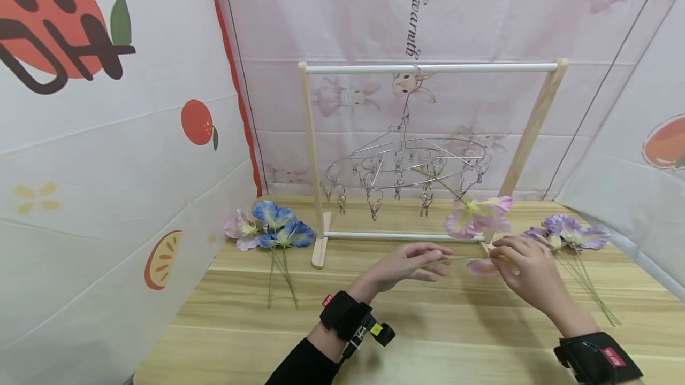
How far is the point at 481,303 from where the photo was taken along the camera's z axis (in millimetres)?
505

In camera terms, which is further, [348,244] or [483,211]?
[348,244]

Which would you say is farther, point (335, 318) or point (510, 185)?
point (510, 185)

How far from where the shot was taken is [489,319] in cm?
47.7

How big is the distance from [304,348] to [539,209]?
829mm

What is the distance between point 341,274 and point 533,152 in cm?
68.5

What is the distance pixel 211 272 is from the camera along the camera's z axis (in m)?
0.59

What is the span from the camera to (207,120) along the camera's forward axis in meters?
0.56

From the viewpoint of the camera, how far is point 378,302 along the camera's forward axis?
519 millimetres

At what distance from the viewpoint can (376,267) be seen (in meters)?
0.39

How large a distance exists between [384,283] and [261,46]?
2.211 ft

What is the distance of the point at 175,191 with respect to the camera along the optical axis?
504 mm

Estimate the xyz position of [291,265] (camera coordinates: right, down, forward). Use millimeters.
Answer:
(-132, 188, 603)

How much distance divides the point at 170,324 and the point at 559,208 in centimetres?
106.4

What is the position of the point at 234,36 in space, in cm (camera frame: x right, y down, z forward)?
(-27.4, -42.3, 62.5)

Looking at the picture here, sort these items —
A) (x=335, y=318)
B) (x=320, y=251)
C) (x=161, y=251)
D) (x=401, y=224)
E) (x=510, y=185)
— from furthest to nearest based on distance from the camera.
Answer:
1. (x=401, y=224)
2. (x=320, y=251)
3. (x=510, y=185)
4. (x=161, y=251)
5. (x=335, y=318)

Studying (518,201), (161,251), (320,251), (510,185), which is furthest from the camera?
(518,201)

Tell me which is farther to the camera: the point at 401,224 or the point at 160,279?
the point at 401,224

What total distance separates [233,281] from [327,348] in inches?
12.45

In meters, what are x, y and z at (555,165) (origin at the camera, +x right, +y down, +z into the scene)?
(0.624, -0.091, 0.770)

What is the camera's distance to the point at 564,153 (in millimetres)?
746

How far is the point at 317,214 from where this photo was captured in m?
0.63

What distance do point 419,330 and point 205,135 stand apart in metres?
0.61
